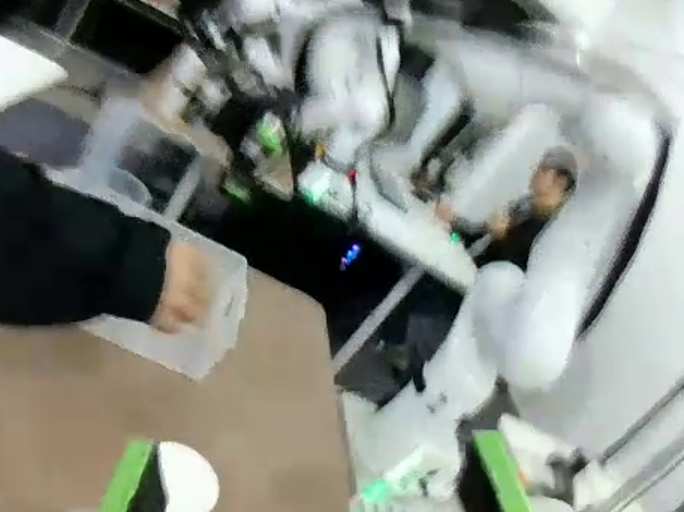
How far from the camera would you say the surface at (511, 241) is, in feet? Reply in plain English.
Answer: I'd say 7.8 feet.
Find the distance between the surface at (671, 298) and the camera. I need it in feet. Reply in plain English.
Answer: Looks like 8.6 feet.
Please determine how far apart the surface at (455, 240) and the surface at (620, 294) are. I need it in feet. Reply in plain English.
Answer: They're about 4.1 feet apart.
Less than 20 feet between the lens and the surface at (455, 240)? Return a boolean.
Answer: true
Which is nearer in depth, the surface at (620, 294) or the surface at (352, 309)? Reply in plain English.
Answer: It looks like the surface at (352, 309) is nearer.
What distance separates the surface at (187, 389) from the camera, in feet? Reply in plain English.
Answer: It's 1.9 feet away.
